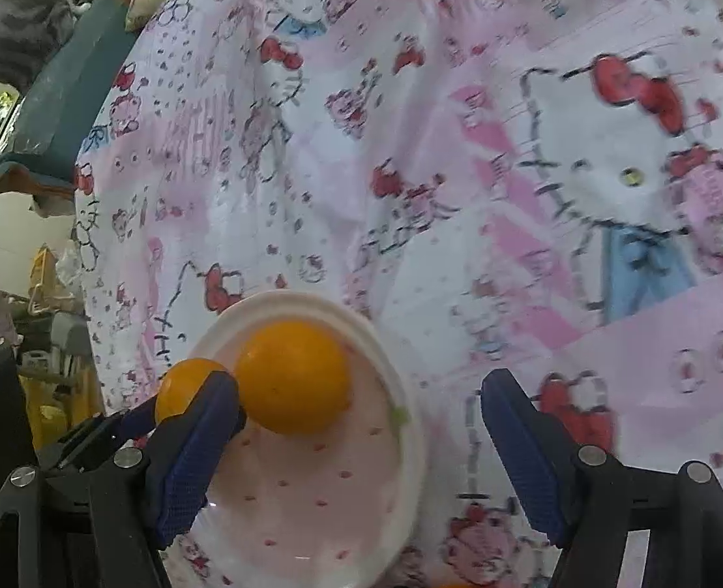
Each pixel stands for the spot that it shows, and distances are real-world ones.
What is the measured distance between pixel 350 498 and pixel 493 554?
0.090 meters

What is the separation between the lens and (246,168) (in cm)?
31.6

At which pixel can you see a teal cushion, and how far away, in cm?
(70, 85), 40.3 cm

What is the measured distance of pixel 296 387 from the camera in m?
0.197

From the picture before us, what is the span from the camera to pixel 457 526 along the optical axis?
0.168 metres

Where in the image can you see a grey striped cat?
(6,20)

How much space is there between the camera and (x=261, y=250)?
0.938 ft

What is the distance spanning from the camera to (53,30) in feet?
1.229

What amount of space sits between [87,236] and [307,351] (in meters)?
0.378

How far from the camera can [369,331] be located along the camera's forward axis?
206mm

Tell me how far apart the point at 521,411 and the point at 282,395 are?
135mm

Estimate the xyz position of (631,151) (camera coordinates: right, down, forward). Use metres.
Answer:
(0.123, -0.063, 0.144)

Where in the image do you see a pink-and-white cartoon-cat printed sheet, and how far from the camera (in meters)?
(506, 112), 0.192 meters

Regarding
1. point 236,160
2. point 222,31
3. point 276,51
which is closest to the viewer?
point 276,51

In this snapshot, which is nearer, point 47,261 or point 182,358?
point 182,358

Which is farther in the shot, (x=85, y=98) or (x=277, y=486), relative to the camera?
(x=85, y=98)

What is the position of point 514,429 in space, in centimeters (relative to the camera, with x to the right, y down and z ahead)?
(3.7, 3.3, 8.9)

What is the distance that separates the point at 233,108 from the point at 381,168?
21.3 cm

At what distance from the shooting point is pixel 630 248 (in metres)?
0.141

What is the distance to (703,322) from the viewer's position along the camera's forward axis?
0.408ft
